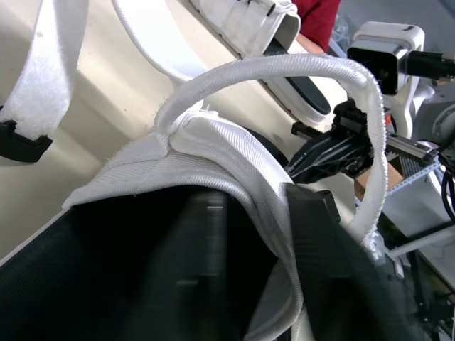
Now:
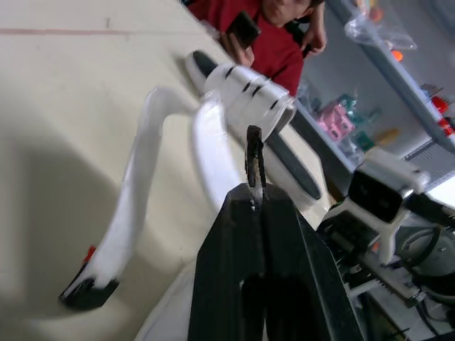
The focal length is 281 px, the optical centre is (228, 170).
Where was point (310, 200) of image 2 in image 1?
[317, 114]
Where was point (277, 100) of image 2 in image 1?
[274, 4]
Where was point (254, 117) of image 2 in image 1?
[251, 28]
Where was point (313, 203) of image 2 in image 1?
[322, 117]
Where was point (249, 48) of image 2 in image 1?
out of view
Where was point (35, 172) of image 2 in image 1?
out of view
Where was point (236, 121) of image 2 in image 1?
[234, 36]
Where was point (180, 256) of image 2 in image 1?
[142, 123]
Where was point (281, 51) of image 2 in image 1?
out of view
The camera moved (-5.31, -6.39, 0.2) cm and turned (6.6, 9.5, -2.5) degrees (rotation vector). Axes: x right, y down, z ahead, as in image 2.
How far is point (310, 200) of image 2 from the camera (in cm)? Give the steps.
In image 1: (317, 114)
Lens distortion: small
Corrected for the turn = (317, 114) rotated by (-6.6, -9.5, 2.5) degrees = (268, 151)
Disparity in y = 151 - 200 = -49 px
Pixels from centre = 151 - 170 = -19 px
Depth = (focal length * move down - pixels from centre * move ahead) / disparity = (281 * (-6.39) - (-19) * 0.2) / (-49) = (-1795.59 - (-3.8)) / (-49) = -1791.79 / (-49) = 36.6 cm
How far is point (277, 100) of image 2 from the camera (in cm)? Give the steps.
In image 1: (274, 4)
Lens distortion: small
Corrected for the turn = (274, 4) rotated by (-6.6, -9.5, 2.5) degrees = (232, 48)
Disparity in y = 48 - 100 = -52 px
Pixels from centre = 48 - 170 = -122 px
Depth = (focal length * move down - pixels from centre * move ahead) / disparity = (281 * (-6.39) - (-122) * 0.2) / (-52) = (-1795.59 - (-24.4)) / (-52) = -1771.19 / (-52) = 34.1 cm
